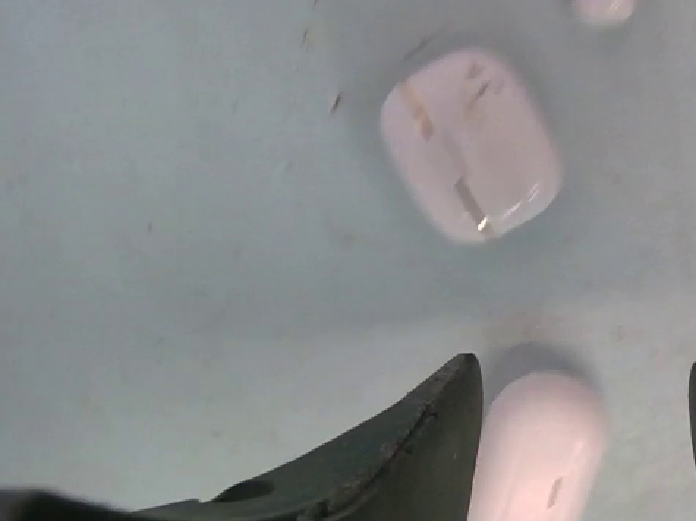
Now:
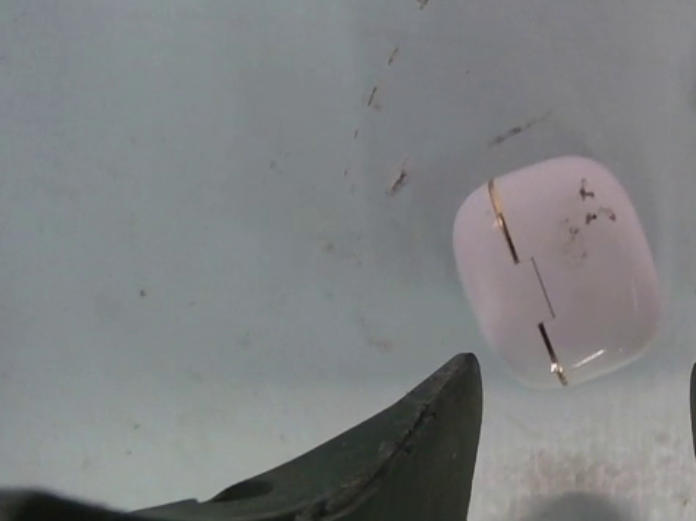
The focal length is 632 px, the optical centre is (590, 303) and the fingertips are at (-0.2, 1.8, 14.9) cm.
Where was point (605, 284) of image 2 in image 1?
[508, 140]
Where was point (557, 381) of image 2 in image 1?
[484, 235]
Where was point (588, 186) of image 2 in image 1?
[479, 66]
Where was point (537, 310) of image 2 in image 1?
[454, 171]
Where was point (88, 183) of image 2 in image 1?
[92, 145]
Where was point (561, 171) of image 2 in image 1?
[457, 60]
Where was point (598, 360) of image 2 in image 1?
[517, 212]
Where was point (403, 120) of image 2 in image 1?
[332, 55]
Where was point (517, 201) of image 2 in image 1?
[426, 89]
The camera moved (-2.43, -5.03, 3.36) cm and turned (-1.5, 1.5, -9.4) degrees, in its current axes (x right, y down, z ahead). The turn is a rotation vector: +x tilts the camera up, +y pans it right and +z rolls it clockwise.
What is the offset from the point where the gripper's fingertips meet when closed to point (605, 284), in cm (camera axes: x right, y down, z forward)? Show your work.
Match in image 1: (508, 140)
Lens distortion: small
Without the rotation = (508, 140) rotated by (1.5, -1.5, 9.4) degrees = (520, 109)
Disparity in y = 109 − 284 = -175 px
Pixels from centre = 109 − 303 = -194 px
Depth = (focal length × move down − pixels from centre × move ahead) ÷ disparity = (632 × (-5.03) − (-194) × 3.36) ÷ (-175) = (-3178.96 − (-651.84)) ÷ (-175) = -2527.12 ÷ (-175) = 14.4 cm
Right of the camera = (x − centre x) × depth ÷ focal length = (605 − 590) × 14.4 ÷ 632 = 0.3 cm
Down from the camera = (y − centre y) × depth ÷ focal length = (284 − 303) × 14.4 ÷ 632 = -0.4 cm
Offset = (right, down, depth) − fingertips = (0.3, -0.4, 14.4) − (-0.2, 1.8, 14.9) = (0.5, -2.2, -0.5) cm
Would the fingertips close on that exact spot? maybe
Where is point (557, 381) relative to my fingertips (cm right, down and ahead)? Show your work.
Match in image 1: (484, 235)
Lens distortion: small
Without the rotation = (484, 235) rotated by (1.5, -1.5, 9.4) degrees = (481, 200)
Disparity in y = 200 − 381 = -181 px
Pixels from centre = 200 − 303 = -103 px
Depth = (focal length × move down − pixels from centre × move ahead) ÷ disparity = (632 × (-5.03) − (-103) × 3.36) ÷ (-181) = (-3178.96 − (-346.08)) ÷ (-181) = -2832.88 ÷ (-181) = 15.7 cm
Right of the camera = (x − centre x) × depth ÷ focal length = (557 − 590) × 15.7 ÷ 632 = -0.8 cm
Down from the camera = (y − centre y) × depth ÷ focal length = (381 − 303) × 15.7 ÷ 632 = 1.9 cm
Offset = (right, down, depth) − fingertips = (-0.8, 1.9, 15.7) − (-0.2, 1.8, 14.9) = (-0.6, 0.1, 0.8) cm
Would the fingertips close on that exact spot? yes
